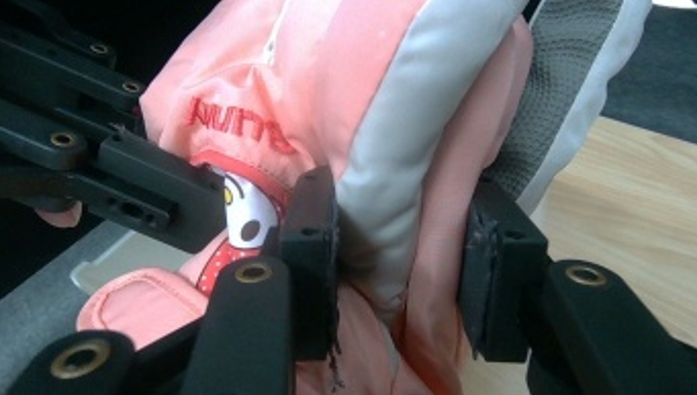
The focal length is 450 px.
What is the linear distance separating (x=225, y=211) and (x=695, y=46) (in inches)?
67.45

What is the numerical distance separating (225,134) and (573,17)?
0.298 ft

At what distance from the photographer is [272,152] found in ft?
0.346

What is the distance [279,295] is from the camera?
0.209 ft

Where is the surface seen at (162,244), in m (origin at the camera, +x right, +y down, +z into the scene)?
(-0.148, 0.037, 0.355)

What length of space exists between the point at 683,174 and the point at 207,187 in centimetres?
45.8

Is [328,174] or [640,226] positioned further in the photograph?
[640,226]

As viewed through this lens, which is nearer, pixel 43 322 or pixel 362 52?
pixel 362 52

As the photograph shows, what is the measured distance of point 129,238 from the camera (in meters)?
0.335

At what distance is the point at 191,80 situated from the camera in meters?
0.112

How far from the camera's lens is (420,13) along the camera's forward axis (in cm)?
7.3

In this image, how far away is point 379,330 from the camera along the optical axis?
0.312ft

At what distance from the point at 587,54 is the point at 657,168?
385 millimetres

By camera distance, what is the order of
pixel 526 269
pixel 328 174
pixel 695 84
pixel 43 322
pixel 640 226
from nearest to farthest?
pixel 526 269
pixel 328 174
pixel 640 226
pixel 695 84
pixel 43 322

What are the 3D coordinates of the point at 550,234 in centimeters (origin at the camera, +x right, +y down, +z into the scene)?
(18.3, 3.3, 40.2)

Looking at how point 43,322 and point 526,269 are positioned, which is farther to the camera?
point 43,322

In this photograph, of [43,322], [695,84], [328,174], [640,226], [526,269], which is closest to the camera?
[526,269]

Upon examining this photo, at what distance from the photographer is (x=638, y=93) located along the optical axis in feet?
4.188

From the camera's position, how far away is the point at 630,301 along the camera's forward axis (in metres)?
0.065

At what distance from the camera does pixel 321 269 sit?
7.5 cm

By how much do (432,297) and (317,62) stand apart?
0.054 m

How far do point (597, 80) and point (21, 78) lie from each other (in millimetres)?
163

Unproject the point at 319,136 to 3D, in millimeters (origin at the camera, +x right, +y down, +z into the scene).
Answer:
(-6, -13, 95)
